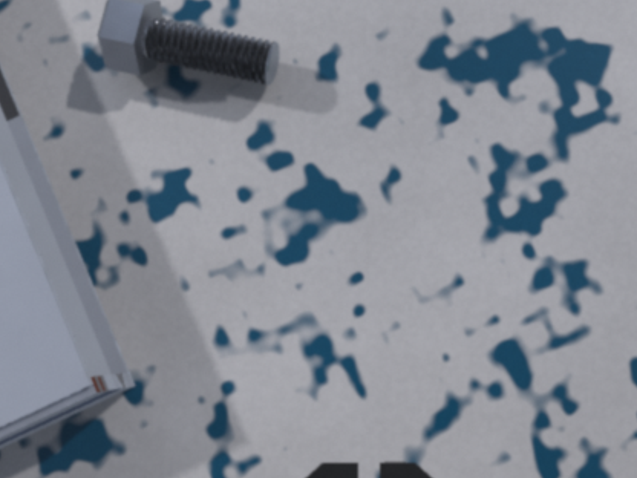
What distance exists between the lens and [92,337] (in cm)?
10.8

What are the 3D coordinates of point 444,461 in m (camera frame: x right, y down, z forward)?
(0.017, 0.029, 0.104)

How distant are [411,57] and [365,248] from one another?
0.027m

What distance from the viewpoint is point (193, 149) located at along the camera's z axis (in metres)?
0.112

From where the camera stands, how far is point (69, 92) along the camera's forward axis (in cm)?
11.5

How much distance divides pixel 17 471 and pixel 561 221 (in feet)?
0.263

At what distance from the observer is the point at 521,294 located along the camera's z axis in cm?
10.5

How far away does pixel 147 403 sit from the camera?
10.9cm

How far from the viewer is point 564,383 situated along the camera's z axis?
4.07 inches

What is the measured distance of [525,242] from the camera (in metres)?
0.106

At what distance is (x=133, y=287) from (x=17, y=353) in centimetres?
1.9

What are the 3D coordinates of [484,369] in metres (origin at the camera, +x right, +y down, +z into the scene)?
(0.022, 0.017, 0.105)

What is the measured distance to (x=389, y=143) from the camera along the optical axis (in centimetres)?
11.0
